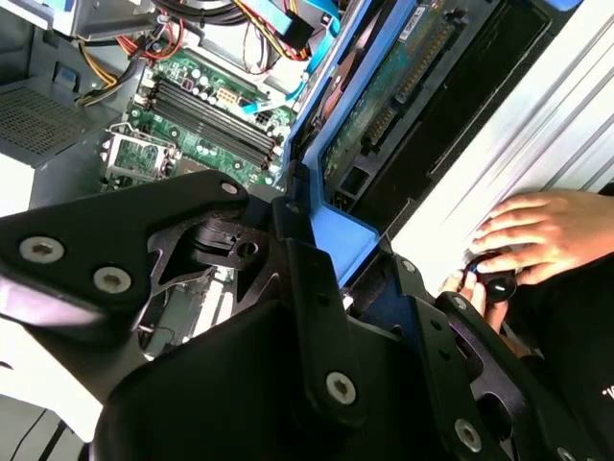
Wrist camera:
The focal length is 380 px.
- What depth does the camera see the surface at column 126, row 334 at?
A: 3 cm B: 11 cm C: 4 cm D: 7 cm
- D
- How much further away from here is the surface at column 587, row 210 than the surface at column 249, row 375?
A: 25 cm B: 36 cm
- B
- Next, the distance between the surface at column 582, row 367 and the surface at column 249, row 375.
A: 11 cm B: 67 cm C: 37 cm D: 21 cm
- B
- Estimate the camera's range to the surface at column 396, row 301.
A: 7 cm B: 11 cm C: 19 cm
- B
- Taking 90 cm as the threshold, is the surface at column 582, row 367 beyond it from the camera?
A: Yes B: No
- B
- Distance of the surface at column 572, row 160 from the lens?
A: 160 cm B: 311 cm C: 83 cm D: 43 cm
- D
